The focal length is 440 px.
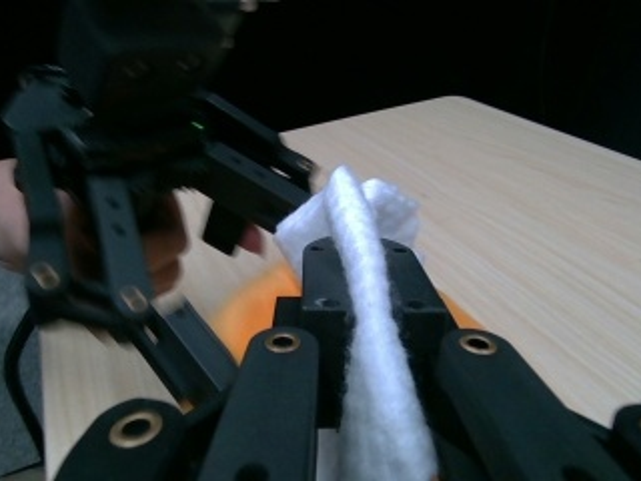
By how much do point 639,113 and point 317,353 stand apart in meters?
1.736

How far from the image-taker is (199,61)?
136 mm

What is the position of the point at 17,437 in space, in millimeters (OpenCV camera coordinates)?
(-672, 437, 936)

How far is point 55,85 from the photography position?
0.481 ft

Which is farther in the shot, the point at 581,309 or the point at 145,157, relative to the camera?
the point at 581,309

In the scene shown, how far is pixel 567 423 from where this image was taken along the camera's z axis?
0.051 meters

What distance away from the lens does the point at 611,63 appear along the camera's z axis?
1.393 metres

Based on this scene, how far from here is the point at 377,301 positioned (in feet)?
0.272

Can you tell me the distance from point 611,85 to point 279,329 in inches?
67.81

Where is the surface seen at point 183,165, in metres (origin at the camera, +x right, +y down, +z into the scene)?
(-0.050, -0.028, 0.158)

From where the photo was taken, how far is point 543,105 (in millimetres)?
1463

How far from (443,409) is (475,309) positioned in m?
0.254

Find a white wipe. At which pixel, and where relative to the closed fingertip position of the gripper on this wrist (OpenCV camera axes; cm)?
(367, 331), offset (0.2, 0.8, -3.4)

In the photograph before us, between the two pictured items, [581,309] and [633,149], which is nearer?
[581,309]

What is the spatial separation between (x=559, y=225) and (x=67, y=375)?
39.8cm

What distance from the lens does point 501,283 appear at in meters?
0.324

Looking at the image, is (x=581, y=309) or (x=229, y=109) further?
(x=581, y=309)

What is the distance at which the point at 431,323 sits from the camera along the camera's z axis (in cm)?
7.5
